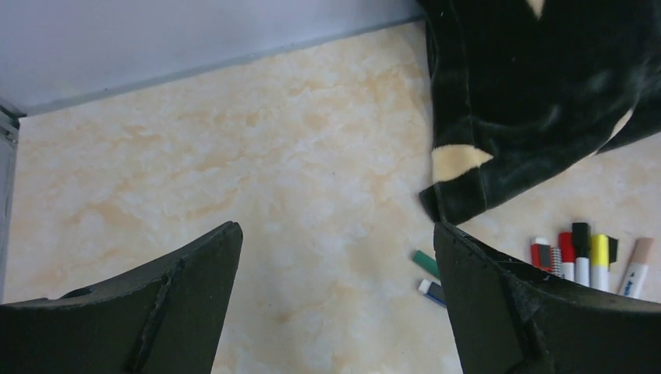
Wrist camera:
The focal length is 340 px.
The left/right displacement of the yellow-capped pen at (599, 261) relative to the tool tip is 23 cm to the right.
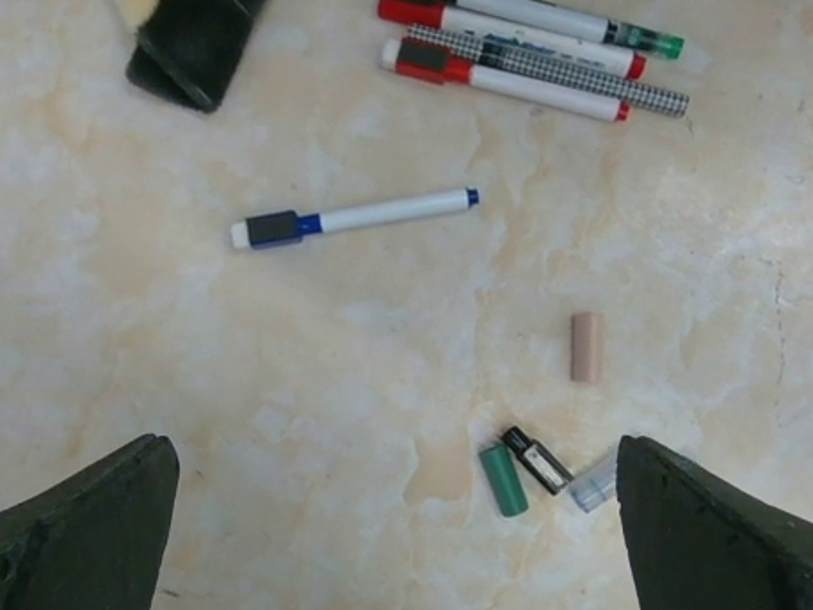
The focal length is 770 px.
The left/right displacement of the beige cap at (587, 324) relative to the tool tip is 8 cm to the right.
